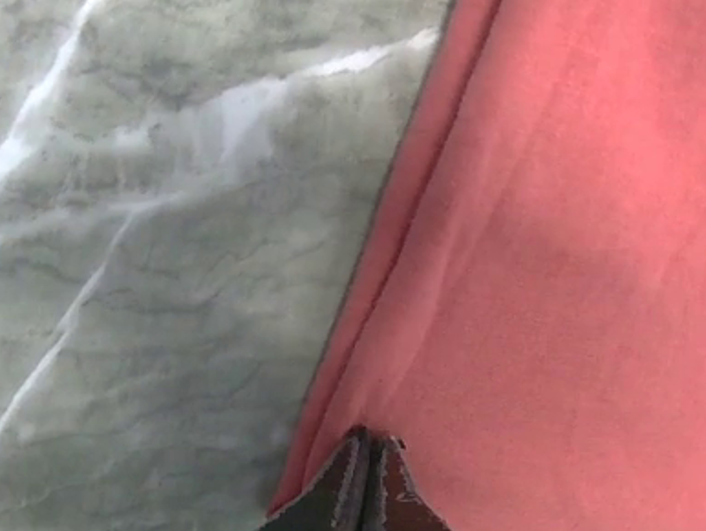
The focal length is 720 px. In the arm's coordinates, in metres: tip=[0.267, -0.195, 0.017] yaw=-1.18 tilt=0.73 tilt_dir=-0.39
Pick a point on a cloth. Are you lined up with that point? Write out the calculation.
Cloth: at (666, 306)
Spot straight below the gripper: (361, 442)
Gap right in the picture ≈ 0.085 m
Gap up in the picture ≈ 0.019 m
Picture right, in the arm's axes = (cos(yaw), sin(yaw)) = (cos(-1.18), sin(-1.18)) = (0.381, -0.925)
Picture up, in the arm's axes = (-sin(yaw), cos(yaw)) = (0.925, 0.381)
Move = gap right × picture right + gap up × picture up = 0.085 × (0.381, -0.925) + 0.019 × (0.925, 0.381) = (0.050, -0.071) m
Goal = tip + move = (0.267, -0.195) + (0.050, -0.071) = (0.317, -0.266) m
Length of the move = √(0.050² + (-0.071)²) = 0.087 m
Lined up (within 0.02 m)? 0.087 ≥ 0.02, so no
